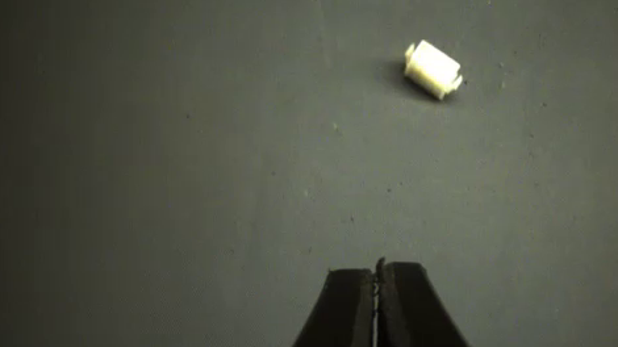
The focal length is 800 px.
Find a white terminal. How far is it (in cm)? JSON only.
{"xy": [430, 69], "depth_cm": 31.5}
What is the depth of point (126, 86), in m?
0.33
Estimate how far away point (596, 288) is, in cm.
32.4
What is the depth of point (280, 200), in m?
0.33
